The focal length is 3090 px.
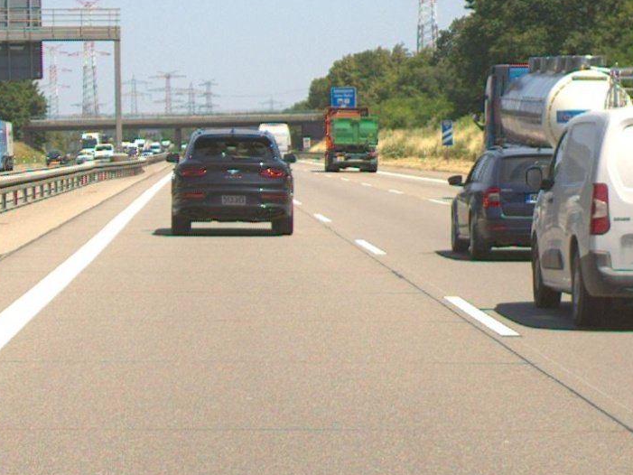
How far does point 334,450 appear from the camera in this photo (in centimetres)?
1527

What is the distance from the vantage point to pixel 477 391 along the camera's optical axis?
18.7 metres

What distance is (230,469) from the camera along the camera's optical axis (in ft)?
47.0

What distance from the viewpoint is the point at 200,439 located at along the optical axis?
15.7 m

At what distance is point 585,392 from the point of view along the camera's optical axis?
18759 mm

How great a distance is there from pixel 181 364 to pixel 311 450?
19.1 ft

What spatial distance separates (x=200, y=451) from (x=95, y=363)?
19.0ft

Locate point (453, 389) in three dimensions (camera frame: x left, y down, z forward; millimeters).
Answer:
(-837, 926, 19011)

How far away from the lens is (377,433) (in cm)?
1606

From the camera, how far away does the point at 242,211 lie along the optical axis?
4806 centimetres

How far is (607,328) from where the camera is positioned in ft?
82.4

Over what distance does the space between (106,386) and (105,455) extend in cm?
430

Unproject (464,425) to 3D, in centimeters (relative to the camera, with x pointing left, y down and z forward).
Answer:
(-79, 99, 1650)

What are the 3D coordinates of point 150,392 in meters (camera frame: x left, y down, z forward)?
(0.99, 0.92, 18.48)

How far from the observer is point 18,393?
60.3 feet

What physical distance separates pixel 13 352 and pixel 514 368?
376cm
